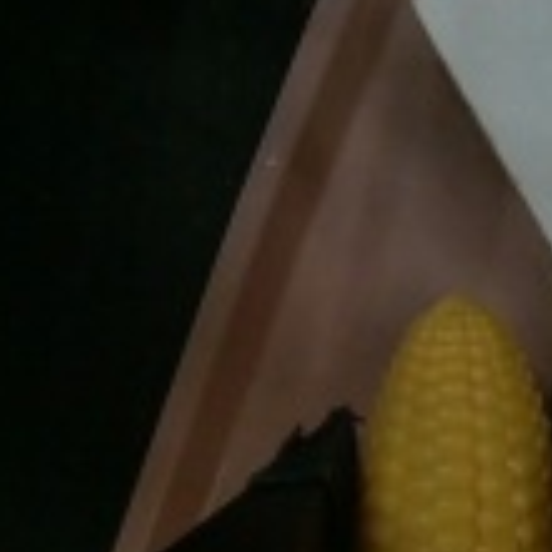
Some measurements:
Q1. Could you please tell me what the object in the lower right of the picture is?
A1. An ear of corn

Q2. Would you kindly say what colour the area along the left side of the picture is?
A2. The area along the left side is very dark, close to black.

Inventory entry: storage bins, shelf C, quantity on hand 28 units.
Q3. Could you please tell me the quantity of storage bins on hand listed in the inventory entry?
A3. The inventory entry lists 28 units on hand.

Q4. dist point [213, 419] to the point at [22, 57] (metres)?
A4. 0.077 m.

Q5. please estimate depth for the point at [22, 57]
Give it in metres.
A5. 0.192 m.

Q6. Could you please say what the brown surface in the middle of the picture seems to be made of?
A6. It seems to be made of wood, though the dim, blurry view makes it hard to be certain.

